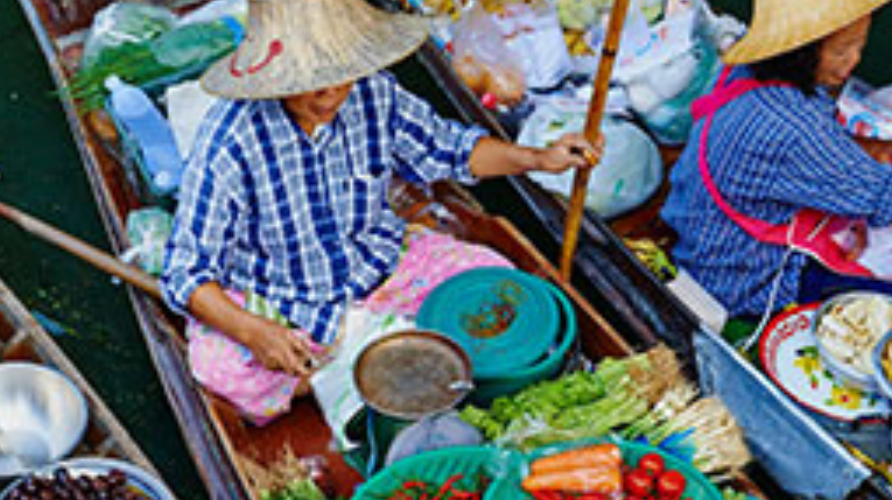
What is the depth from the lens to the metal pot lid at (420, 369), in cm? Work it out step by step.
Edge pixels: (353, 374), (473, 374)
True span across the line of sight ≈ 36.1 cm
Apparent span = 473 − 353 = 120 px
Focal length ≈ 1450 px
Distance = focal length × true span ÷ apparent span = 1450 × 36.1 ÷ 120 = 436.2 cm
